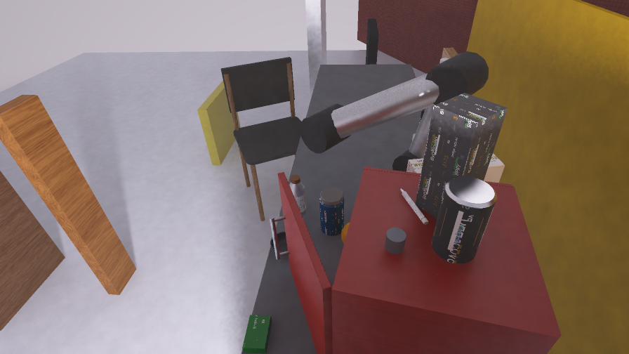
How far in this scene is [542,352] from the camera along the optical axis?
1.437ft

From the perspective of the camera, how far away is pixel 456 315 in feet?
1.443

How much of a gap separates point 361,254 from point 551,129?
1036 mm

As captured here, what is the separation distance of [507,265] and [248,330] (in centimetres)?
54.9

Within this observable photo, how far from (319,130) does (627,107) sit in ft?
2.585

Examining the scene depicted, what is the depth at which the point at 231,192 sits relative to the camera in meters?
2.348

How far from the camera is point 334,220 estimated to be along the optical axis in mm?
954

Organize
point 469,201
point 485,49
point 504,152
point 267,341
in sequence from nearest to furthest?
point 469,201 → point 267,341 → point 504,152 → point 485,49

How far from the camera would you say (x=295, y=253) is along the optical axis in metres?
0.718

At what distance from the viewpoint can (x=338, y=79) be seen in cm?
201.2

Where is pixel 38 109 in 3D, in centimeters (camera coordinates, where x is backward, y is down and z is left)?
(-124.1, -25.2, 102.4)

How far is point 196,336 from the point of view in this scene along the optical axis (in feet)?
5.011

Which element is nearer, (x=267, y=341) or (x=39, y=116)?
(x=267, y=341)

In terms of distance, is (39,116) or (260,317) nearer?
(260,317)

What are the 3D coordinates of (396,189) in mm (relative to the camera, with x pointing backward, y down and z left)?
(-651, 25, -161)

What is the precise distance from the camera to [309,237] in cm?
56.2

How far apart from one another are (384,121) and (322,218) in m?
0.321
